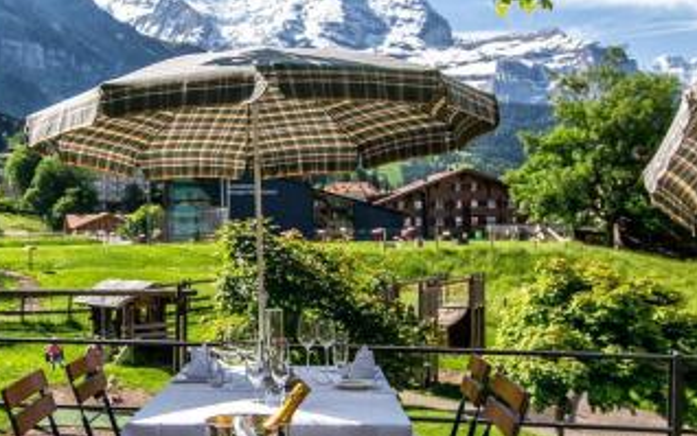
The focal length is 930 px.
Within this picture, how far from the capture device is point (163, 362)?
56.2 ft

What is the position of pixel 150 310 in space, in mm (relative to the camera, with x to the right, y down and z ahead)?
(-4167, 1941, 19330)

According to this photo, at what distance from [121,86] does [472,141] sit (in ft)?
8.98

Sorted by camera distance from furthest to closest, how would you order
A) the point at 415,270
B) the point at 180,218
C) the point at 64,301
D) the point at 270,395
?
the point at 180,218
the point at 415,270
the point at 64,301
the point at 270,395

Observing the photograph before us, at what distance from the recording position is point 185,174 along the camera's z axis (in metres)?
6.47

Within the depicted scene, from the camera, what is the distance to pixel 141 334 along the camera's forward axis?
59.6ft

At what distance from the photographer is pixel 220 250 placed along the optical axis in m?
14.9

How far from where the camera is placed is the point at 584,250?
45.3m

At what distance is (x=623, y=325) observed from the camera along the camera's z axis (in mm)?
15075

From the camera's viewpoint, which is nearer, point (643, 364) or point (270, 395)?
point (270, 395)

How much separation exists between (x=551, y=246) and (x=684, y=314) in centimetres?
2810

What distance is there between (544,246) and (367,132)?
125 ft

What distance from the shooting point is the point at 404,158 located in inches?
247

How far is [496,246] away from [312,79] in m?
37.5

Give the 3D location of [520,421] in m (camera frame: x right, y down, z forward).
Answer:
(0.62, 0.75, 3.65)

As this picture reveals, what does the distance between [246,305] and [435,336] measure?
5377mm

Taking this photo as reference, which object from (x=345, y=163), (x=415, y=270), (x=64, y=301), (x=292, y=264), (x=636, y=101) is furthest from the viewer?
(x=636, y=101)

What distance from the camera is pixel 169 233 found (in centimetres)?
6706

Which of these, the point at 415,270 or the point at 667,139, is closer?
the point at 667,139

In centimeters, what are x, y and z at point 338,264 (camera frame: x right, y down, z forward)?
(-17, 69, 1426)

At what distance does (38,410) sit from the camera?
3.87m

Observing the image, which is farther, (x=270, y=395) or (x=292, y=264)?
(x=292, y=264)

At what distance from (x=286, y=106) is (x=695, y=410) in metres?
10.9
